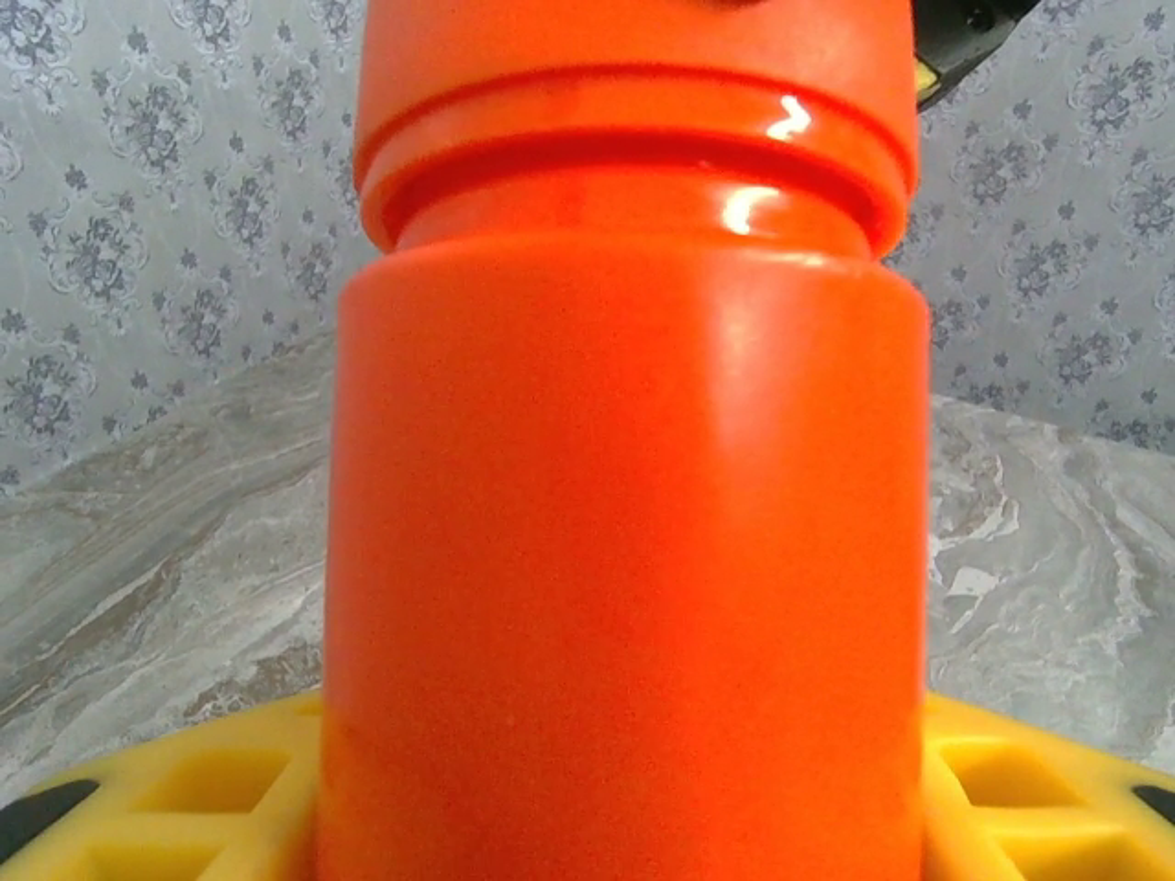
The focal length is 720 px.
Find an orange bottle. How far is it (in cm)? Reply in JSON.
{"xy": [626, 569], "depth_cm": 4.6}
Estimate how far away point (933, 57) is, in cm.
10.8
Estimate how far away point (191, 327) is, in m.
0.498
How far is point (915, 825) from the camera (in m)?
0.056
